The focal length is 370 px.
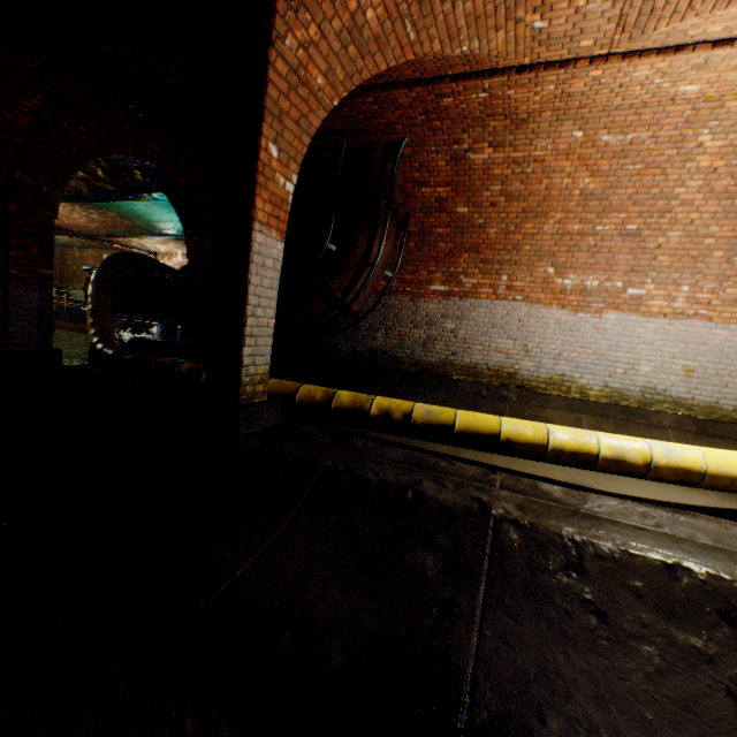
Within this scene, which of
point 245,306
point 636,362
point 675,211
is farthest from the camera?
point 636,362

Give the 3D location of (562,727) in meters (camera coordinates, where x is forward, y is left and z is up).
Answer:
(1.42, -0.75, -1.38)

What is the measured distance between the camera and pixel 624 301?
20.9 ft

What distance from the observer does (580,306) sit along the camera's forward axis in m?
6.64

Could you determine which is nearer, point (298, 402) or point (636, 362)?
point (298, 402)

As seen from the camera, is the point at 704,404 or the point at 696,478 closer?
the point at 696,478

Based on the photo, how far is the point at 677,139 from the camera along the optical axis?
5.07m

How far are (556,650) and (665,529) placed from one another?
1332 mm

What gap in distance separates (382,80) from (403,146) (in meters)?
1.35

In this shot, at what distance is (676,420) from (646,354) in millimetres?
1195

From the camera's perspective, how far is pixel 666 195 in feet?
18.5

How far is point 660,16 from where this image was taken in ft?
11.4

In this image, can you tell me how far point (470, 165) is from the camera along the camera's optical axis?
20.6 ft

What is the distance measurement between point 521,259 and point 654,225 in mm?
2015

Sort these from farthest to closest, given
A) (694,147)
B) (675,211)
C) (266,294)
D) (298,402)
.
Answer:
(675,211) > (694,147) > (298,402) > (266,294)

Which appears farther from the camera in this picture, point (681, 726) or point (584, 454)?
point (584, 454)

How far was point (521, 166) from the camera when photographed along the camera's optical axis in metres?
6.03

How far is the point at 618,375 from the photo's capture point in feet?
21.4

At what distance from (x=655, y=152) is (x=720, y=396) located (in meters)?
3.97

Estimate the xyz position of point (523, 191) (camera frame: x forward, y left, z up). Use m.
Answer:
(6.32, -2.66, 3.03)

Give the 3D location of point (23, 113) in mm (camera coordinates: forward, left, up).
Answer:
(5340, 4998, 3696)

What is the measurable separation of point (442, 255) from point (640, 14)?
13.7 ft

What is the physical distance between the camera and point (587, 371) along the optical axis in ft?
21.9
